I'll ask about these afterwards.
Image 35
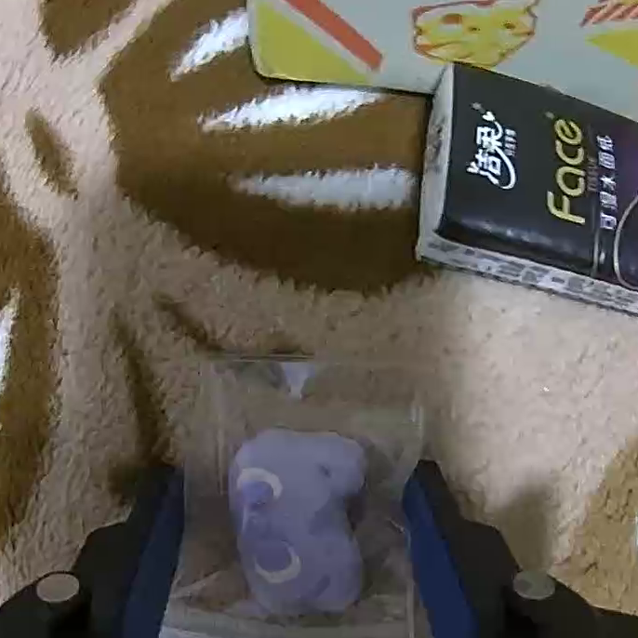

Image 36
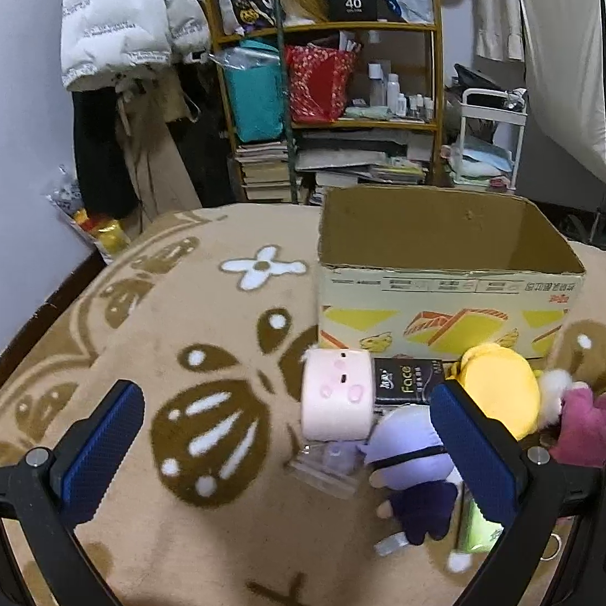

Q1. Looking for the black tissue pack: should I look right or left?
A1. right

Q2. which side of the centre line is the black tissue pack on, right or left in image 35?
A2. right

